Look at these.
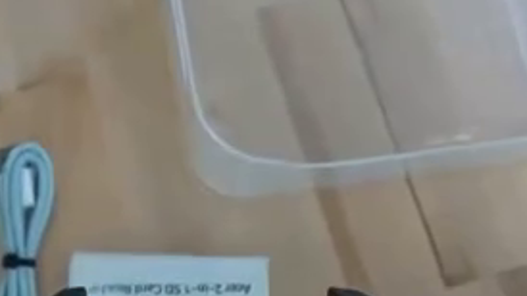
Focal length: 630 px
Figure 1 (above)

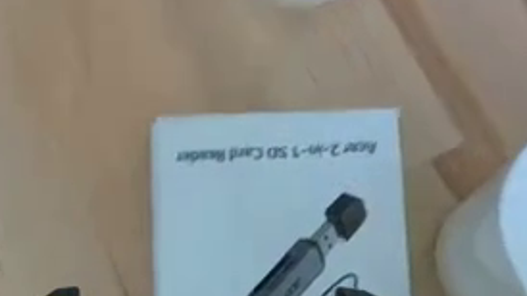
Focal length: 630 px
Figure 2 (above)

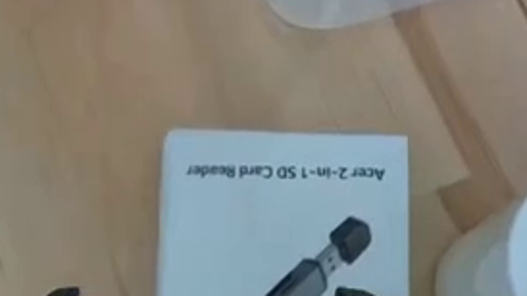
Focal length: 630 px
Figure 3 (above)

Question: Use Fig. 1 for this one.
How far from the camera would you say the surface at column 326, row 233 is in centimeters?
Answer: 29.3

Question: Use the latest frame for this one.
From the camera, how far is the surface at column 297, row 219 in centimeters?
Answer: 21.7

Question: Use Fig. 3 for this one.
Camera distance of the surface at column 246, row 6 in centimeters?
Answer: 25.2

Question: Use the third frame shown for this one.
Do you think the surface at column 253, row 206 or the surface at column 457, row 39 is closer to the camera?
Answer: surface at column 253, row 206

